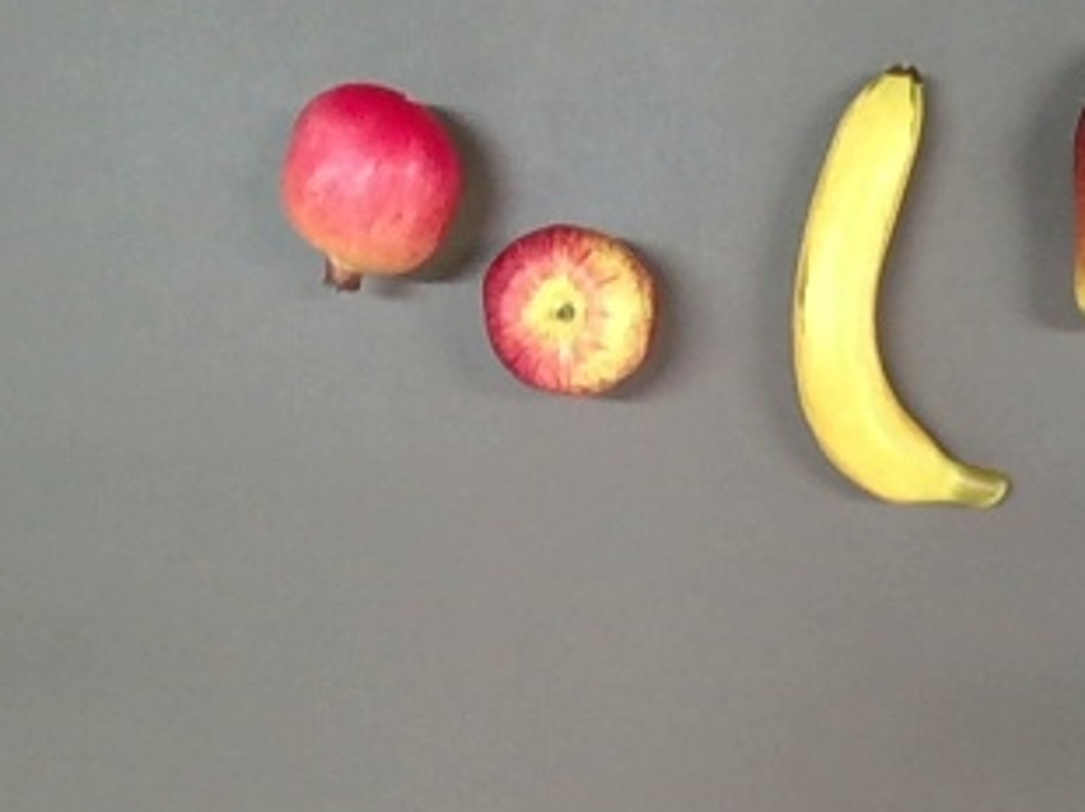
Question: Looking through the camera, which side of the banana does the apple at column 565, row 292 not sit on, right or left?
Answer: right

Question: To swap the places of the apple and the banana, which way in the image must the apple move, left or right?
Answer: right

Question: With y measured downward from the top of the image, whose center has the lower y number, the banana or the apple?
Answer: the apple

